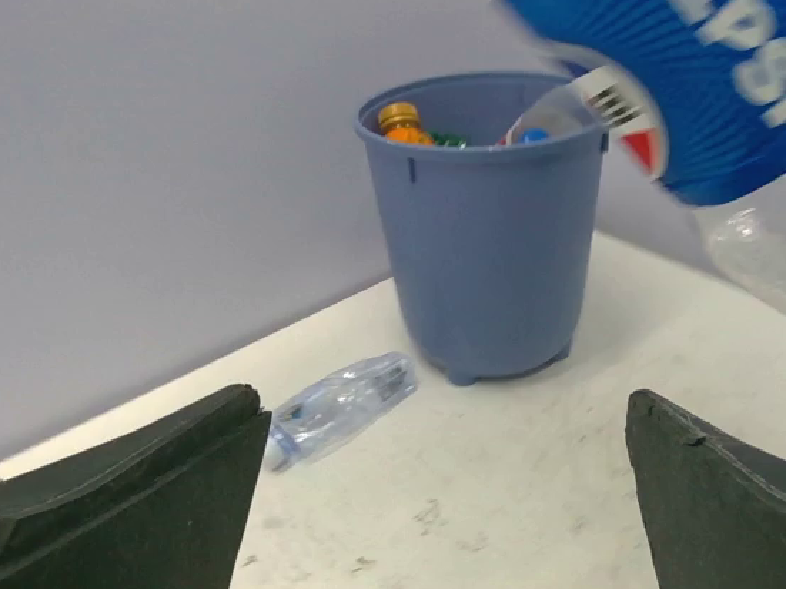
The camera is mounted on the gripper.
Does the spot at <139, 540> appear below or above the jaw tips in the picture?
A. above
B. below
B
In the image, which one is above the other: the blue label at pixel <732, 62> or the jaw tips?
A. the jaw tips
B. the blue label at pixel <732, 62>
B
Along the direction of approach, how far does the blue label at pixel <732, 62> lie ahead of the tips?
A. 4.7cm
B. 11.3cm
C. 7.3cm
A
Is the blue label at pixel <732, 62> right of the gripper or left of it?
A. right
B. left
A
